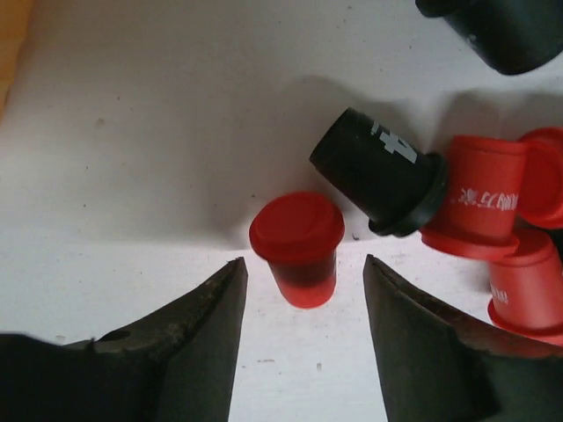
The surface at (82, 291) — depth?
169 mm.
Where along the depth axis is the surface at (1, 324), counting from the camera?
179 mm.
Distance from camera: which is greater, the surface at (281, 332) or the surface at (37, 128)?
The surface at (281, 332).
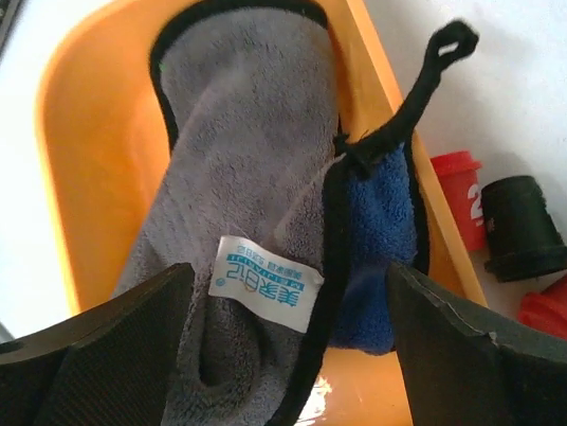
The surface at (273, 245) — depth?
151 mm.
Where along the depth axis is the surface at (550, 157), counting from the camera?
200 mm.
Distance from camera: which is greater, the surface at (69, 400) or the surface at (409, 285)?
The surface at (409, 285).
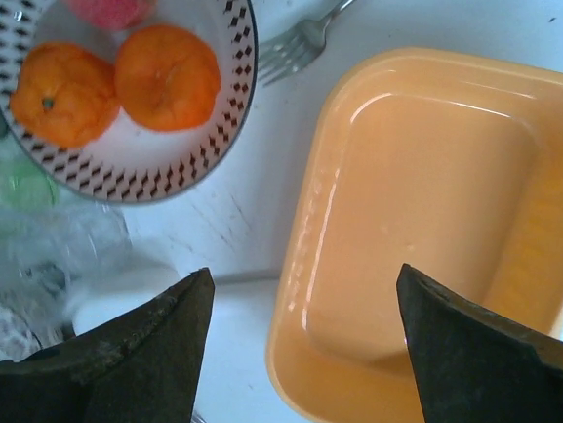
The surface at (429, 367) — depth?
106 mm.
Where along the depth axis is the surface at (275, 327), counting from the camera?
243 mm.
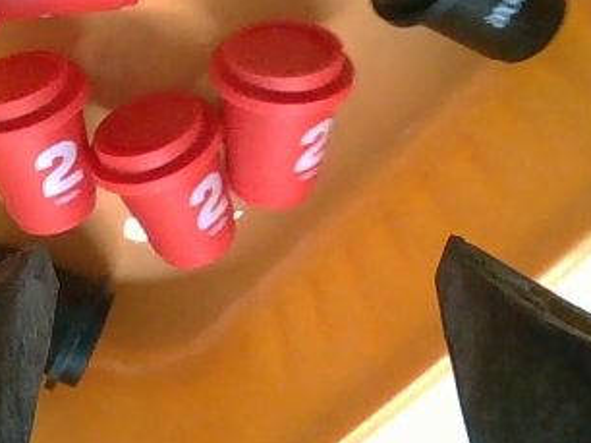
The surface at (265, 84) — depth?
175 mm.
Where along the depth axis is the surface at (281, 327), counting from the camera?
229 mm.
